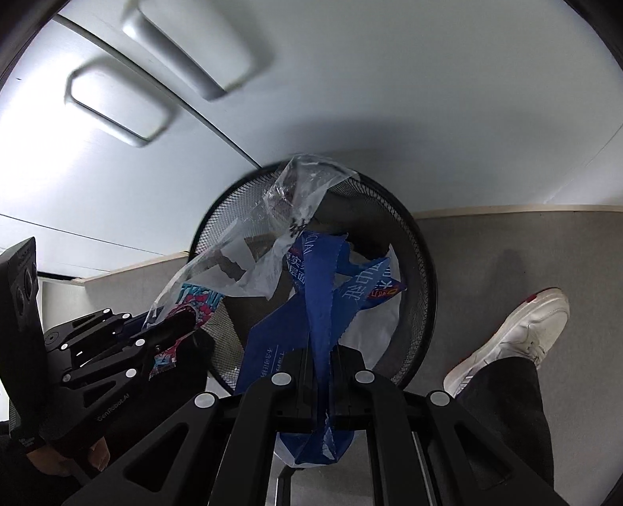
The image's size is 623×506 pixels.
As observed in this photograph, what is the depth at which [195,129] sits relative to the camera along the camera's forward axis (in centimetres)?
15.0

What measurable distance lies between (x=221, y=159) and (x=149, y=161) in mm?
69

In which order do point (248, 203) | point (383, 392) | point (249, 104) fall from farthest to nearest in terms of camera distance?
point (248, 203), point (249, 104), point (383, 392)

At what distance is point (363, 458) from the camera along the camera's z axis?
40.2 centimetres

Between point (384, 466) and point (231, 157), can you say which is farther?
point (231, 157)

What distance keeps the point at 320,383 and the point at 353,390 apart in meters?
0.014

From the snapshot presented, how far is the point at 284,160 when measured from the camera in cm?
21.0

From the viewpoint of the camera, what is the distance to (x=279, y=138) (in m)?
0.178

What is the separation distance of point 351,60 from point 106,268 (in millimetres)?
924

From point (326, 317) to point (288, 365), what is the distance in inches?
1.01

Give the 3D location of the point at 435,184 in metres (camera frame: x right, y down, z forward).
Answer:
(0.148, -0.085, 0.259)

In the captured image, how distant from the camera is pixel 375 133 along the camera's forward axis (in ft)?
0.572

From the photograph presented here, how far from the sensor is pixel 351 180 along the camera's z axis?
202mm

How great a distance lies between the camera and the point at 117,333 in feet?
0.447

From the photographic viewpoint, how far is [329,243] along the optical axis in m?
0.132

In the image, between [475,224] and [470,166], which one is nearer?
[470,166]

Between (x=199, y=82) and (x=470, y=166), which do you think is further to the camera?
(x=470, y=166)

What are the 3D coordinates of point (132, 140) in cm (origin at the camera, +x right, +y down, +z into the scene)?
(-12.4, -8.1, 12.3)

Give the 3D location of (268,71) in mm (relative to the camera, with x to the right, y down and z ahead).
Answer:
(-25, -104, 110)

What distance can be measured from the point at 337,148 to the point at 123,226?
0.346 metres

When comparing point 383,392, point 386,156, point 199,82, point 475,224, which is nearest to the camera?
point 383,392

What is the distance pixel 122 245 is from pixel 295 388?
53.3 cm

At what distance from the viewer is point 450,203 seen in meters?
0.320
